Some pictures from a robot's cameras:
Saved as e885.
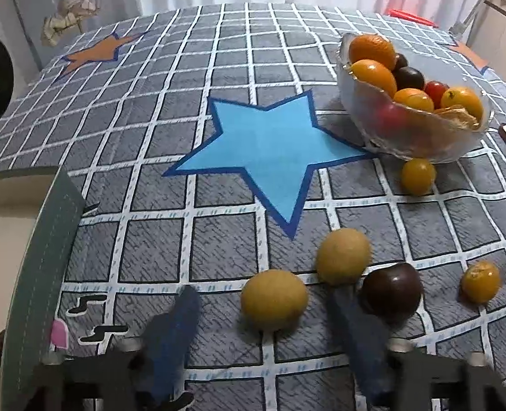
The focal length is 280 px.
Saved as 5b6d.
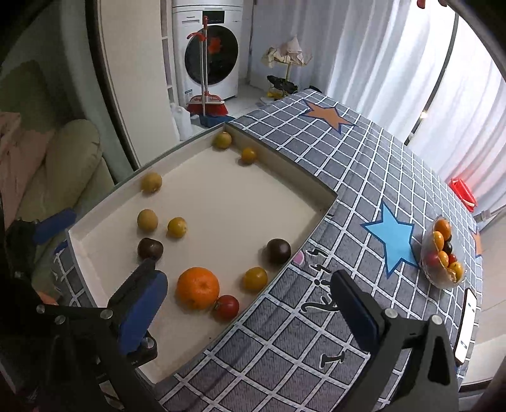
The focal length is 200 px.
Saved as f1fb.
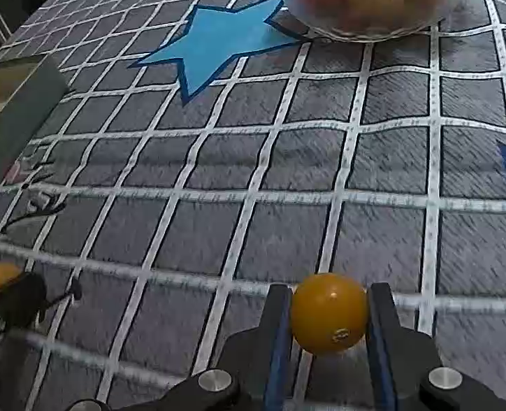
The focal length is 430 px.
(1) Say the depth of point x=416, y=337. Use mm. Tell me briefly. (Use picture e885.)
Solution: Roughly 105 mm.
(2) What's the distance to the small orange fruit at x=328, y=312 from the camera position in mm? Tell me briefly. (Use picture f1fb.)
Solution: I'd say 105 mm.
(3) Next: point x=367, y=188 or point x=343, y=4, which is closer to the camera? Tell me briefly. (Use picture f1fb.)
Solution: Should be point x=367, y=188.
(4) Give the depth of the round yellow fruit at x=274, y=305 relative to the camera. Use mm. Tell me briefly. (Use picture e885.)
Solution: Around 101 mm.
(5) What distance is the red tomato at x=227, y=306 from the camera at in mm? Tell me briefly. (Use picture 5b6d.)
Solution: About 160 mm from the camera.
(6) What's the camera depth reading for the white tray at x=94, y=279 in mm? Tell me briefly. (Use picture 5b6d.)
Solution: About 167 mm from the camera.
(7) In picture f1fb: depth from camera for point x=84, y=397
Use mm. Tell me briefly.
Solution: Its depth is about 155 mm.
